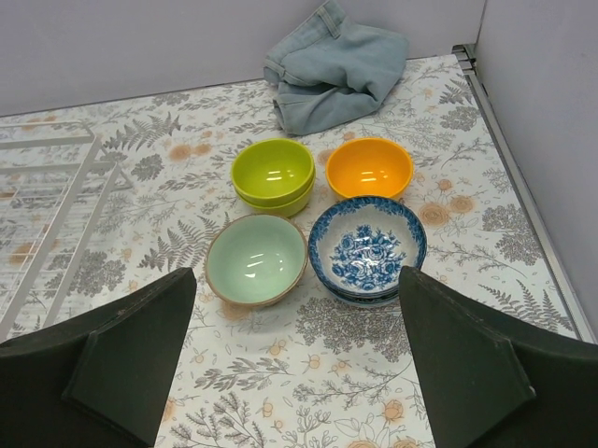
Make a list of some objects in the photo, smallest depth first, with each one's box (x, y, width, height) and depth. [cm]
blue floral bowl: [328, 289, 70, 19]; 36.2 cm
blue floral bowl: [308, 196, 119, 104]; 42.3 cm
pale green bowl: [205, 215, 102, 92]; 46.4 cm
lime green bowl: [239, 176, 77, 41]; 48.1 cm
orange bowl: [326, 137, 88, 62]; 50.3 cm
lime green bowl: [232, 138, 83, 69]; 52.2 cm
denim cloth: [264, 0, 144, 135]; 58.7 cm
white wire rack: [0, 121, 132, 221]; 64.5 cm

